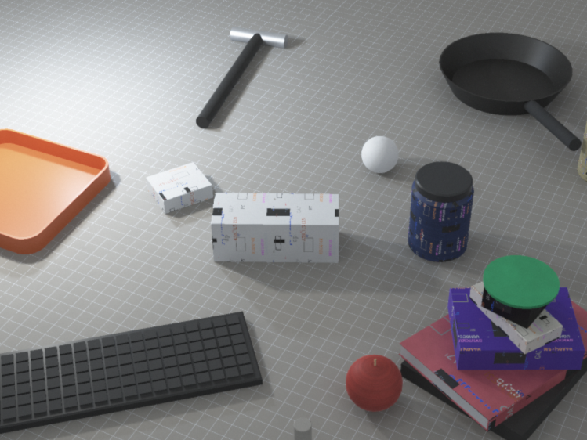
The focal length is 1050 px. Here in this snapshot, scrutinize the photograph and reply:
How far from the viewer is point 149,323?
57.55 inches

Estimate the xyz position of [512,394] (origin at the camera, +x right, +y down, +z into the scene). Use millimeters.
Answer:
(271, 216, 1295)

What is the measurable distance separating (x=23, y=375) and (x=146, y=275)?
0.817 ft

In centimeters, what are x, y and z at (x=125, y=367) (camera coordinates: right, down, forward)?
(-22.0, 19.4, 137.6)

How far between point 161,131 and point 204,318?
48.7 cm

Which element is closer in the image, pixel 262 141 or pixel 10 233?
pixel 10 233

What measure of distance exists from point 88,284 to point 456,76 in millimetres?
818

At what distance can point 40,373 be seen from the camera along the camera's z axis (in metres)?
1.371

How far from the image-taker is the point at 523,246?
158.0 cm

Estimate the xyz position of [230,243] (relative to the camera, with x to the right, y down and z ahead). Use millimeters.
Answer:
(-92, 34, 1535)

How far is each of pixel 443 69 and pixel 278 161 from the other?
0.377m

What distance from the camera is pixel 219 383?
4.453ft

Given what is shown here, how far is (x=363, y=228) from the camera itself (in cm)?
161.6

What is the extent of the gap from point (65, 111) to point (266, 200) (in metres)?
0.515

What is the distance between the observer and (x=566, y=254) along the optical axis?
61.56 inches

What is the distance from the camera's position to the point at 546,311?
1322mm

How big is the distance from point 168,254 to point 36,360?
0.905ft

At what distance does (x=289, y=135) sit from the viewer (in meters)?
1.812

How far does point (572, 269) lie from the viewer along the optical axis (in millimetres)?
1538

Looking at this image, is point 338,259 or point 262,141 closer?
point 338,259
